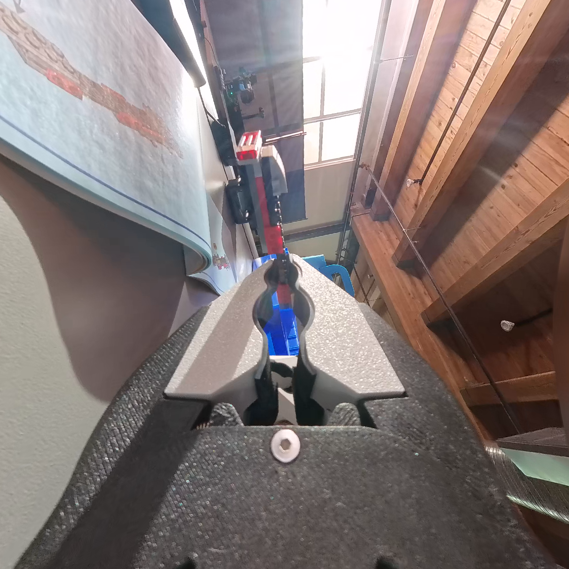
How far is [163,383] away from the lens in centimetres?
6.7

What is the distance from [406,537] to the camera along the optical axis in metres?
0.039

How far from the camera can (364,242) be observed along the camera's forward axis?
16.361 feet

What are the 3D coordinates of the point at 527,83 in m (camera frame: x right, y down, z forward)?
(2.153, -1.783, 2.114)

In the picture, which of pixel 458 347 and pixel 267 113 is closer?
pixel 267 113

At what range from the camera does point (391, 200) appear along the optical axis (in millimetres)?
4710

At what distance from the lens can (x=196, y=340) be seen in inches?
3.16

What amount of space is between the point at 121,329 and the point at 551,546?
4.940 metres

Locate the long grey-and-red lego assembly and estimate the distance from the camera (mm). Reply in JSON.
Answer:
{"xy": [263, 197], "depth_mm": 109}

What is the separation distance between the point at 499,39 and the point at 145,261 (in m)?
3.901

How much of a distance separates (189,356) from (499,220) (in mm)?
3651

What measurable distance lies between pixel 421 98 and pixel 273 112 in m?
2.014

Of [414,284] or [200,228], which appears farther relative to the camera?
[414,284]

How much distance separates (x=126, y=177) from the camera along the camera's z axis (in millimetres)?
94

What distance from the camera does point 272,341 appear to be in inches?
18.24

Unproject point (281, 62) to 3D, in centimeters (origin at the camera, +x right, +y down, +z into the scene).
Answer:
(-3.5, -275.8, 296.8)

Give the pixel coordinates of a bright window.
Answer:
[334,92]

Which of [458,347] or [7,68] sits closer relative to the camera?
[7,68]

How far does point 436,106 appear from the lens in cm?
324.5
